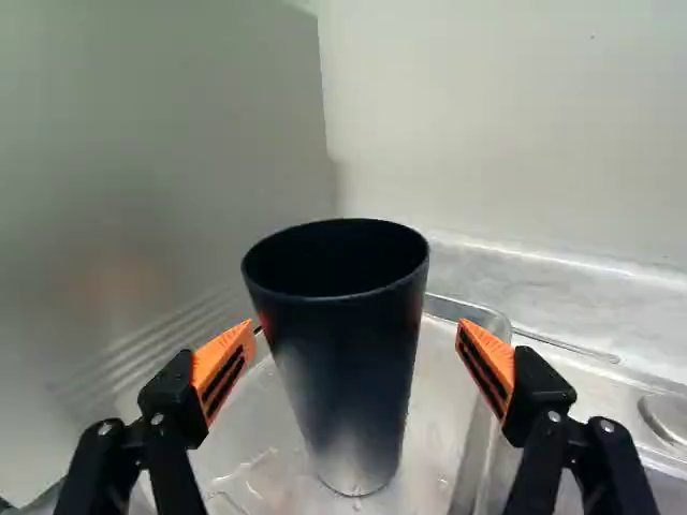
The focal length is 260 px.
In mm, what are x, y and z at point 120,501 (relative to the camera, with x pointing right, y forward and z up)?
(-87, 92, -87)

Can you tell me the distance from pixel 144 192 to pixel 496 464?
12.32 inches

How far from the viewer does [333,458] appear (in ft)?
0.485

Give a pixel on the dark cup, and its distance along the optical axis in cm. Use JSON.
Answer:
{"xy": [350, 364], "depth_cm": 10.4}

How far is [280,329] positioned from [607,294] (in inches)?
12.94

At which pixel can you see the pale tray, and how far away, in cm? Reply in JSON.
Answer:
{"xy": [493, 318], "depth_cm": 29.2}

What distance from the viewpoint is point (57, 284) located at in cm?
13.8

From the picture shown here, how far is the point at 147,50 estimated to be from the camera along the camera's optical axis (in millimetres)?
147

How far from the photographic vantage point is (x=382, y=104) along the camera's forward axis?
31.9cm

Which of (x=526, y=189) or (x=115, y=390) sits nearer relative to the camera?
(x=115, y=390)

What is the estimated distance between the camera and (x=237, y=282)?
24.1 centimetres

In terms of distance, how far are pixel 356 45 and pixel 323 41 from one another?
50 mm

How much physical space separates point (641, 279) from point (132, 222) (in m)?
0.429

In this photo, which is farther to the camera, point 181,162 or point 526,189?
point 526,189

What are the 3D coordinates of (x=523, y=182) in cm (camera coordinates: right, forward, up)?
(18.7, 27.9, 9.6)

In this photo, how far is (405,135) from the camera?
0.322m

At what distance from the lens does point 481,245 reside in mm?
309

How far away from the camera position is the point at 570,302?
0.909 ft

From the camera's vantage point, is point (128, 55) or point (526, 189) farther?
point (526, 189)
